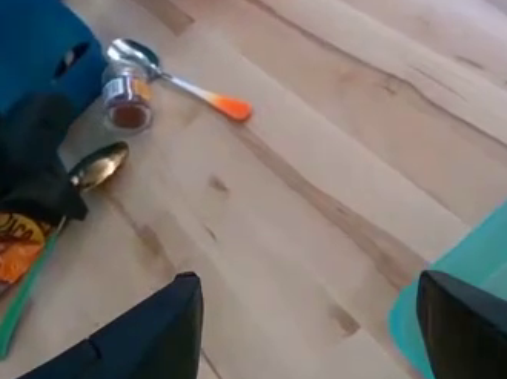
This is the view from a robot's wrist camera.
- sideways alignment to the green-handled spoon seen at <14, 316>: Left 0.214m.
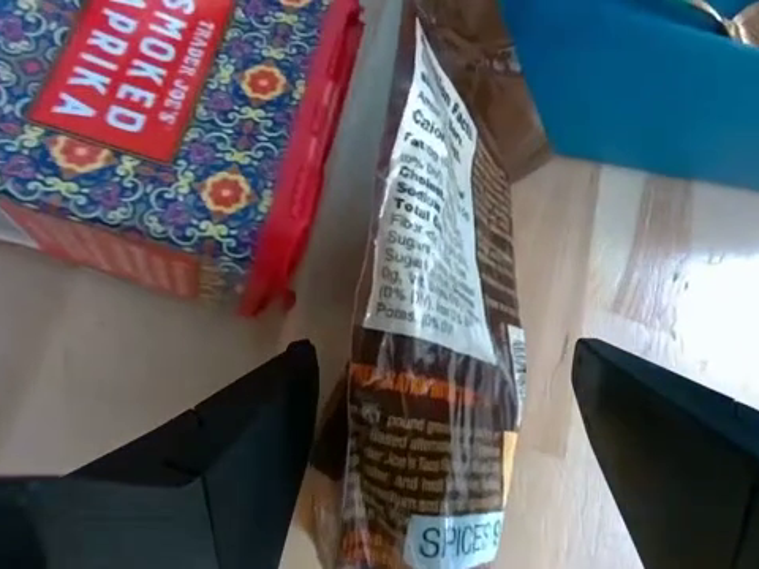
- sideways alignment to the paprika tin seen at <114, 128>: Left 0.057m.
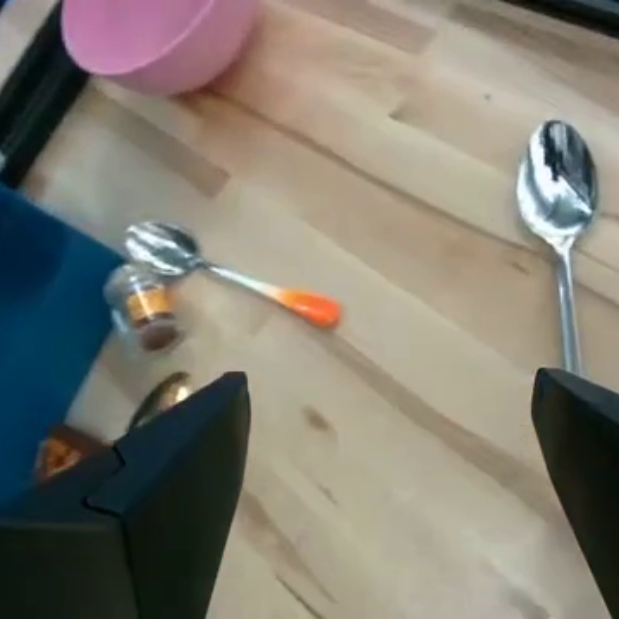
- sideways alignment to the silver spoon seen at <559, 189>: Right 0.096m.
